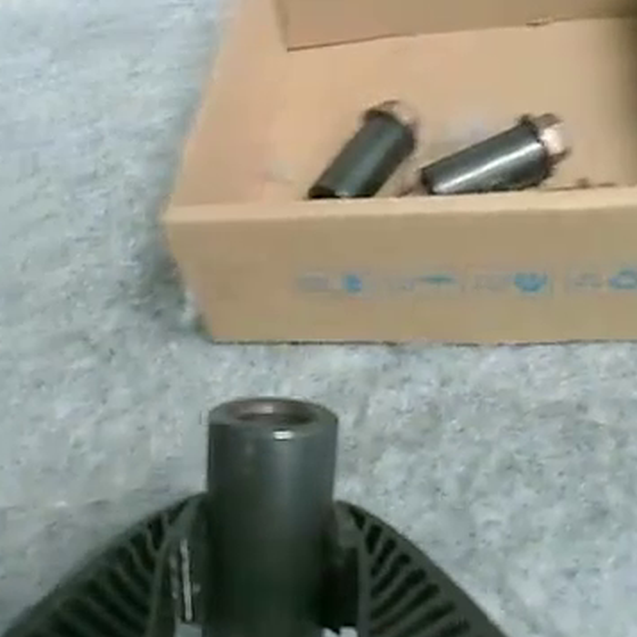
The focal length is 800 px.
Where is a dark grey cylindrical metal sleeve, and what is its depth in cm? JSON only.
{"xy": [368, 161], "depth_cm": 24.7}
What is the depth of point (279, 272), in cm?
20.5
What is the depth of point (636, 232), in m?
0.179
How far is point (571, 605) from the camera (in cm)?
17.3
